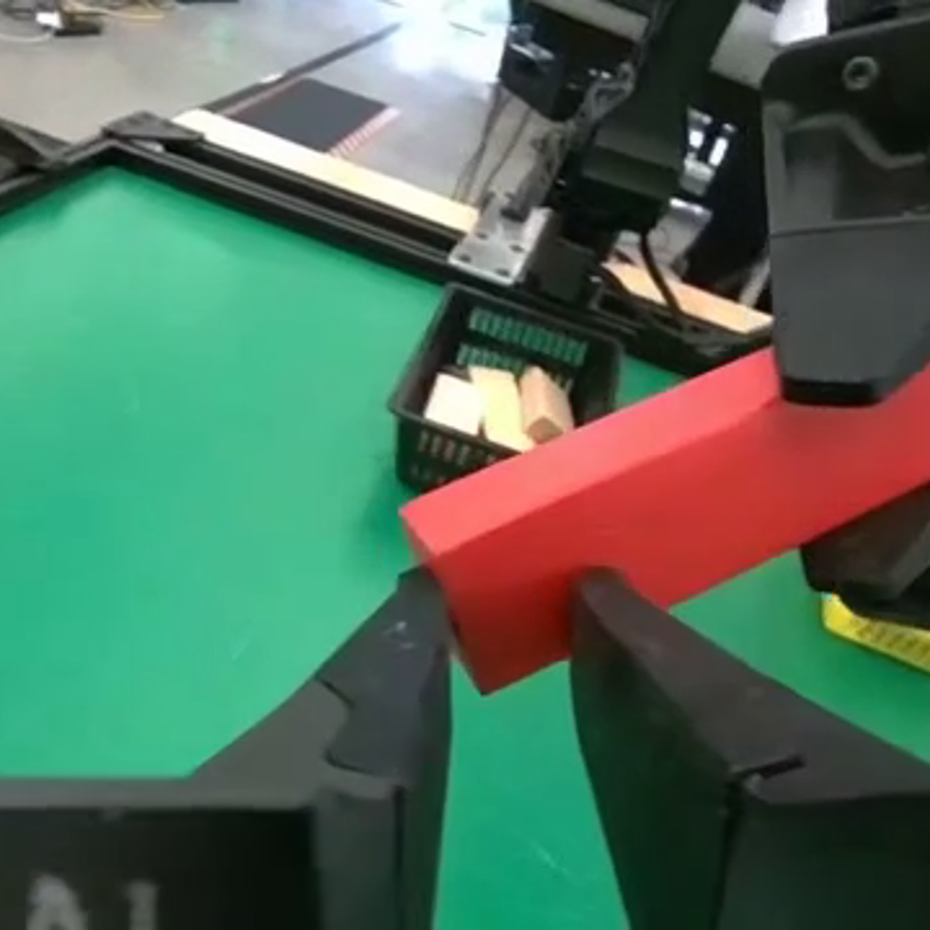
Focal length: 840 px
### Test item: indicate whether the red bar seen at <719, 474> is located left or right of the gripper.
Right

